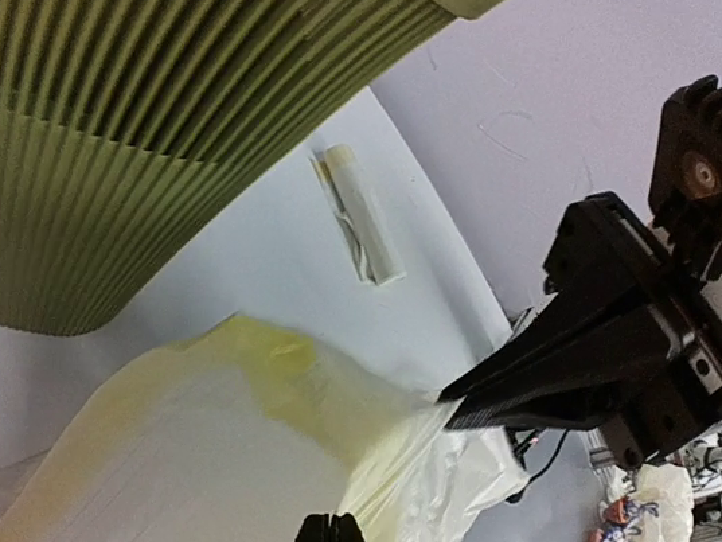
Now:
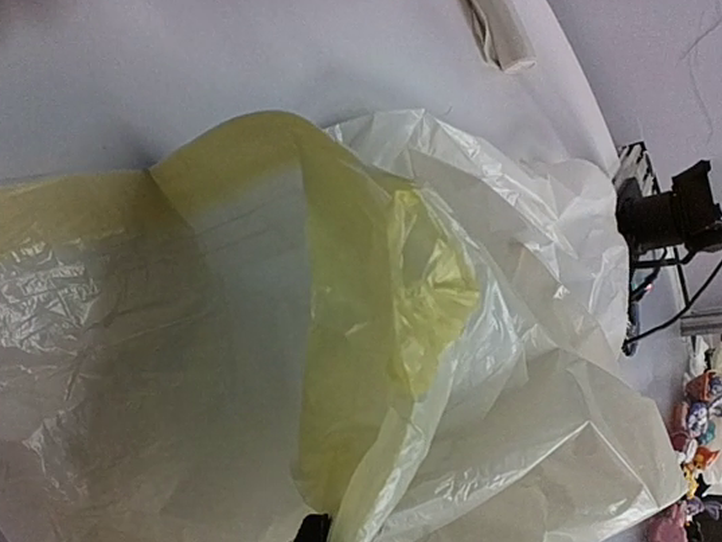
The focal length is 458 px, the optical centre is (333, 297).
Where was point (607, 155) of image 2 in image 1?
[494, 329]
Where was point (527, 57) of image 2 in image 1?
[395, 272]
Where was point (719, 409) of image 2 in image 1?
[635, 528]
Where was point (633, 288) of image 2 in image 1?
[519, 443]
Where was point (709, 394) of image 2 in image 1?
[625, 517]
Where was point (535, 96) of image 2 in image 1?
[412, 298]
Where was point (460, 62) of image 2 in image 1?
[336, 289]
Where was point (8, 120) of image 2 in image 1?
[11, 370]
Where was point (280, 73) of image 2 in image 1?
[185, 331]
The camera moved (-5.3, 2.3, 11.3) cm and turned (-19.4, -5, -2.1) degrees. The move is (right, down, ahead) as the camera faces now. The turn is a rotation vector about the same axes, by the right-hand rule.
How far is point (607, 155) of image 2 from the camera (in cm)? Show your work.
In image 1: (494, 329)
Lens distortion: too large to triangulate
Estimated depth: about 49.2 cm
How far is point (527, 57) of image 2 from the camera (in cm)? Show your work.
In image 1: (395, 272)
Lens distortion: too large to triangulate
Estimated depth: about 32.9 cm
